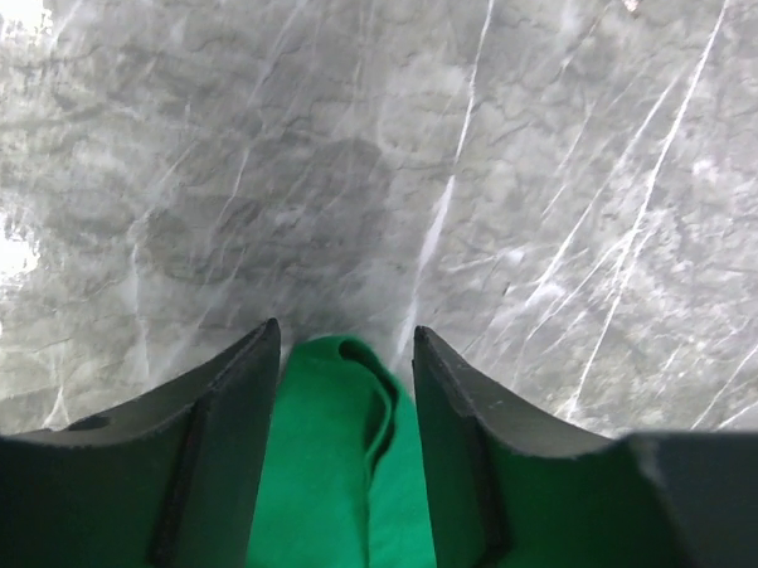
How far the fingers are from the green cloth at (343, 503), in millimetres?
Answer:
81
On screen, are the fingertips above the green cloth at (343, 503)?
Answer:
yes
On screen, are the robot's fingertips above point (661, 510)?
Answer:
yes
